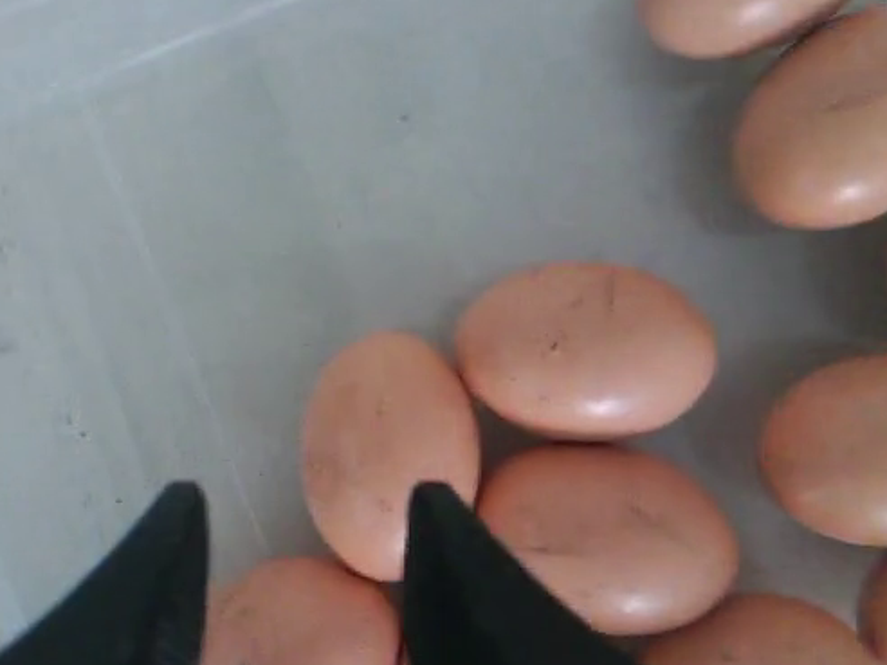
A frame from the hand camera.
### Along the gripper's forward direction, how far do the fingertips have left to the egg at pixel x=392, y=422 (millimetres)?
Roughly 73 millimeters

### Exercise: find the lateral displacement from the fingertips to the egg at pixel x=392, y=422. Answer in millimetres.
18 millimeters to the right

